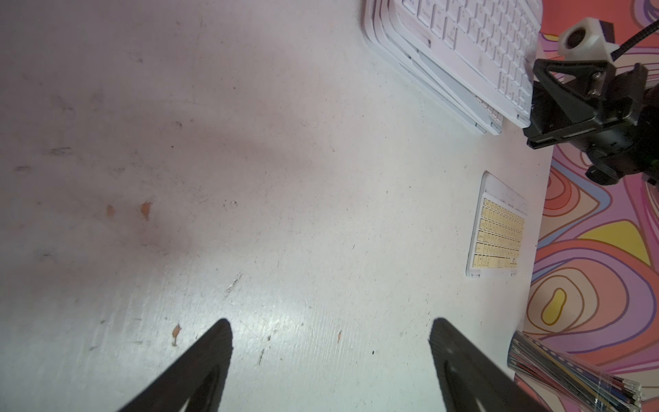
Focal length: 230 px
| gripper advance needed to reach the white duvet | Can't see any white duvet |
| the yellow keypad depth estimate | 40 cm |
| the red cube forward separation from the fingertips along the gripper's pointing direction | Not found |
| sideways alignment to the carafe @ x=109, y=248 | No carafe in view |
